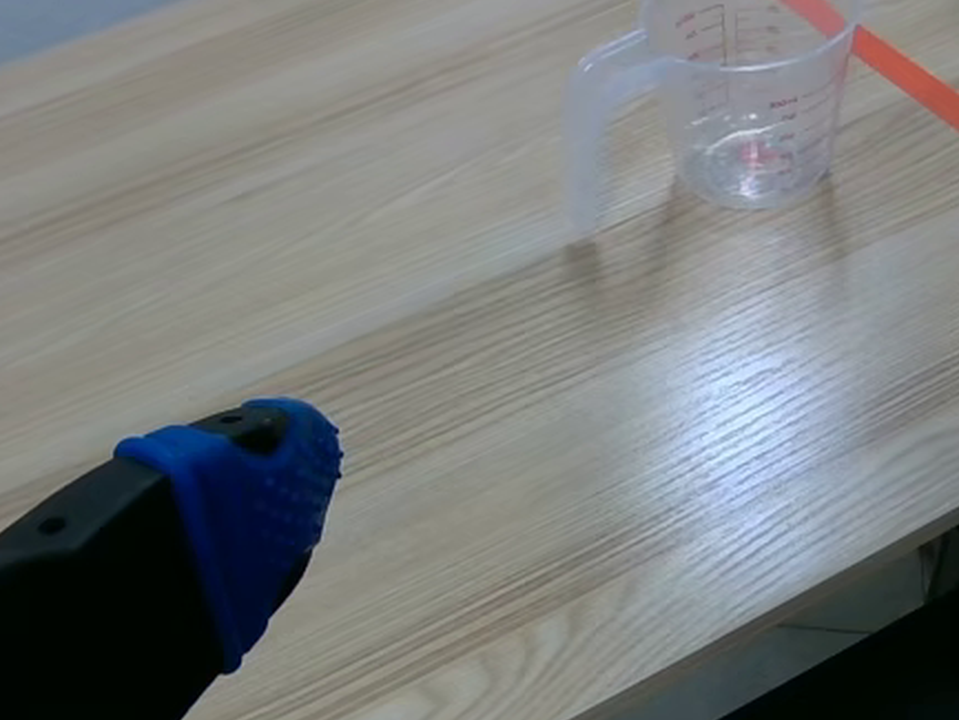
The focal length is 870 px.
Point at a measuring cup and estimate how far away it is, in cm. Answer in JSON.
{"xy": [740, 43], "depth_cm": 41.0}
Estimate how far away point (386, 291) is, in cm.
40.9
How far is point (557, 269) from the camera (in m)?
0.403
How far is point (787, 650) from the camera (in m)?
1.020
